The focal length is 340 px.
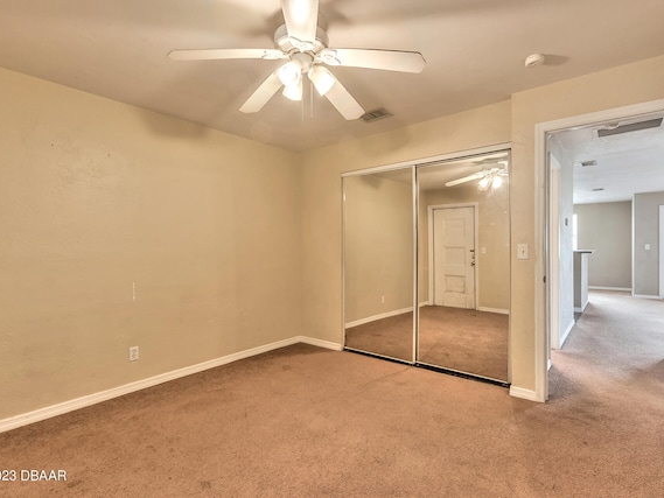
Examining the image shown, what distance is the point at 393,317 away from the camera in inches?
158

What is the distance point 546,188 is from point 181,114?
3250 mm

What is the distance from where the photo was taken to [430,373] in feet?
10.7

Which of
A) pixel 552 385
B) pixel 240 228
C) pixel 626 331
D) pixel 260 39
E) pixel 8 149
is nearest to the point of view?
pixel 260 39

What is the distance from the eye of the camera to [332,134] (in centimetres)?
380

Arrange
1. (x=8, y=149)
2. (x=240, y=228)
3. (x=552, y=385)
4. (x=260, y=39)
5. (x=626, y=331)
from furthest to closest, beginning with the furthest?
(x=626, y=331) > (x=240, y=228) > (x=552, y=385) > (x=8, y=149) > (x=260, y=39)

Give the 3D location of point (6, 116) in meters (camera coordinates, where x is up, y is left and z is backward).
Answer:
(0.92, 2.24, -2.48)

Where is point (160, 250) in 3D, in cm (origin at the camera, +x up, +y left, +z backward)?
(-1, 156, -322)

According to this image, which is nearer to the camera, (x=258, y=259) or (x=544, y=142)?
(x=544, y=142)

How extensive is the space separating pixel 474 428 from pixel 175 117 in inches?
142

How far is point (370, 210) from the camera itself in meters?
4.13

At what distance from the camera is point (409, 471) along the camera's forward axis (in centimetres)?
186

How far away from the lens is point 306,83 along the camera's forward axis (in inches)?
105

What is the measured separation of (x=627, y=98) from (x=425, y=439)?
2671mm

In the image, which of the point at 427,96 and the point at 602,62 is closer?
the point at 602,62

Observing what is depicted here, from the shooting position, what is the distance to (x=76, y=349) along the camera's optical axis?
2747 millimetres

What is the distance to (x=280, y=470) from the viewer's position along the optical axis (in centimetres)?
192

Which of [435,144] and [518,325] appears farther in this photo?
[435,144]

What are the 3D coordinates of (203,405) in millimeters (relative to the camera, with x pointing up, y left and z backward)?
(-1230, 1001, -2739)

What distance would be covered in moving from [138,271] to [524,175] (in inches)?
132

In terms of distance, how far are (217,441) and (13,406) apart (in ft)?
4.95

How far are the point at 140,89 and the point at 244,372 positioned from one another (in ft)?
8.62

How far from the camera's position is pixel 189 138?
11.2ft
